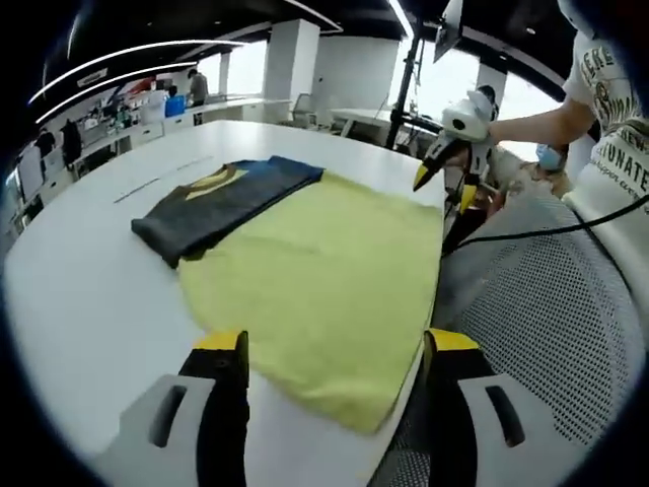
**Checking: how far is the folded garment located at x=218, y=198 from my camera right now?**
The distance from the camera to the folded garment located at x=218, y=198 is 0.301 m.

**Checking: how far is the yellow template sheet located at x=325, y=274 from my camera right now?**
The distance from the camera to the yellow template sheet located at x=325, y=274 is 0.218 m.

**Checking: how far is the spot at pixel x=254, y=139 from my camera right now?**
The distance from the camera to the spot at pixel x=254, y=139 is 0.613 m.

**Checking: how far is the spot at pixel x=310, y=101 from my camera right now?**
The distance from the camera to the spot at pixel x=310, y=101 is 2.959 m.

